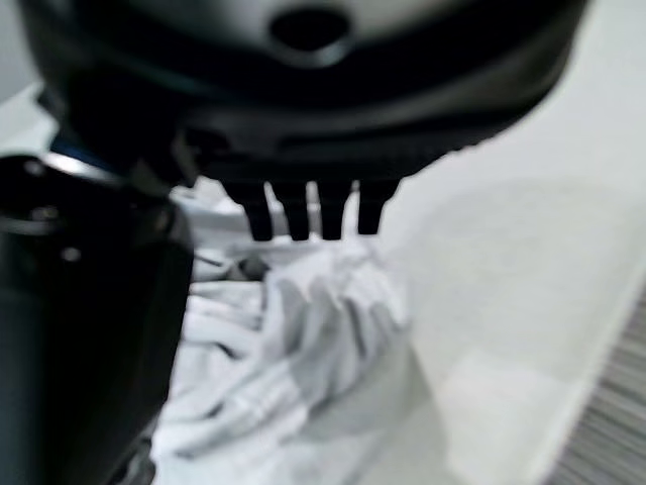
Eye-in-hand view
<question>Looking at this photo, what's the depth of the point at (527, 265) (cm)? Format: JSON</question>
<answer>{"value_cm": 23.2}</answer>
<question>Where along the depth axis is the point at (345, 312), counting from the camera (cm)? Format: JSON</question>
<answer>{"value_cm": 21.7}</answer>
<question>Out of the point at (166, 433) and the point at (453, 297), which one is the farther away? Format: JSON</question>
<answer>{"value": "point at (453, 297)"}</answer>
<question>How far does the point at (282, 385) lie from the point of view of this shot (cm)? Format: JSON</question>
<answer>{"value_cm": 20.0}</answer>
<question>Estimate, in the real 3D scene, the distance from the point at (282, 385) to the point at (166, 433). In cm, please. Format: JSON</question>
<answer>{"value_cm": 8.2}</answer>
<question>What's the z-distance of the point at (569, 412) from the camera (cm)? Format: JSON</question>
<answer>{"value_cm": 20.6}</answer>
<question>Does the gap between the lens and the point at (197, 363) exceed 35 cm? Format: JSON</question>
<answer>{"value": false}</answer>
